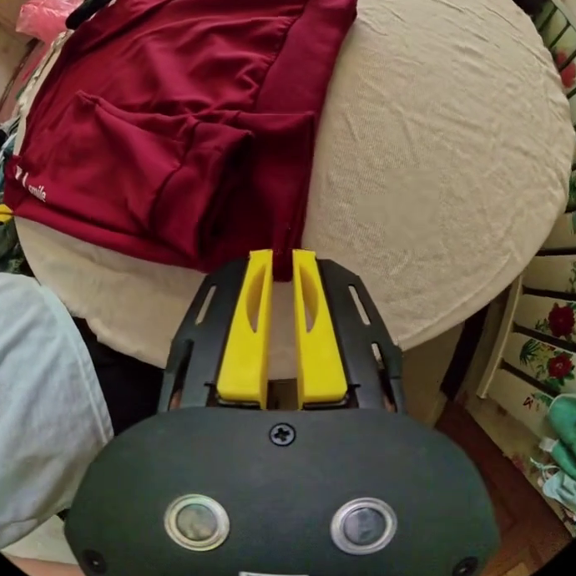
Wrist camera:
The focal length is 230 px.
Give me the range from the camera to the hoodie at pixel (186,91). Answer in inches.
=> Looks like 6.4 in.
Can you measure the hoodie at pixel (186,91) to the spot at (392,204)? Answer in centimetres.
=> approx 22.3 cm
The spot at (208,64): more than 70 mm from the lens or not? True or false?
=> True.
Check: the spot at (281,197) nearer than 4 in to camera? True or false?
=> False.
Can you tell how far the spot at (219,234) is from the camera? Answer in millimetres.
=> 177 mm.
